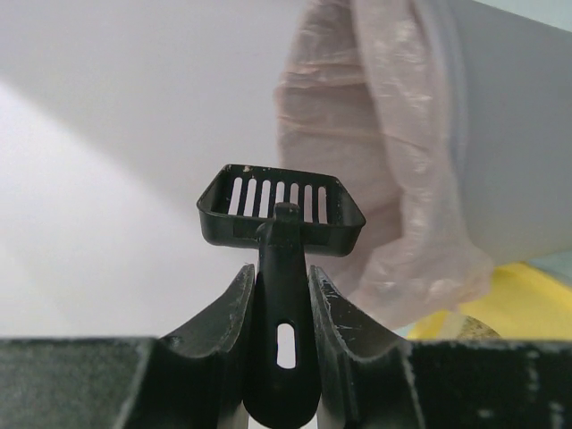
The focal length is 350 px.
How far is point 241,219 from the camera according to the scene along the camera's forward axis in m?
0.194

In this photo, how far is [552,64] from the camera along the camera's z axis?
0.208 meters

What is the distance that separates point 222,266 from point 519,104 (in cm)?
52.7

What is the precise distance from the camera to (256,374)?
0.097 meters

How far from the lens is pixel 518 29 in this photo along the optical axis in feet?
0.680

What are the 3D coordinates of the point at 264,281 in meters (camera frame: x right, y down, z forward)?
(-0.009, 0.024, 0.131)

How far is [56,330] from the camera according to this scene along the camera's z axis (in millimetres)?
547

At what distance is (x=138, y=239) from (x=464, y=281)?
20.97 inches

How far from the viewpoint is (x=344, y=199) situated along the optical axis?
0.249 meters

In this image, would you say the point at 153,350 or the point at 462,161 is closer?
the point at 153,350

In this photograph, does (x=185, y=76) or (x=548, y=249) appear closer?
(x=548, y=249)

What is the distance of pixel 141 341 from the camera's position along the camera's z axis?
0.038 m

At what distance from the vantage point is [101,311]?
0.565 meters

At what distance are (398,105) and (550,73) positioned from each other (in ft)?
0.405

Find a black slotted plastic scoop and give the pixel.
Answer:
(281, 207)

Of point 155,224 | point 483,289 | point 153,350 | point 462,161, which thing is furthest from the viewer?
point 155,224

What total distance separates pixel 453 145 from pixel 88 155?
584 mm

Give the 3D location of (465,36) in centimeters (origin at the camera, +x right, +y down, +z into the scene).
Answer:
(8.8, -9.0, 17.2)
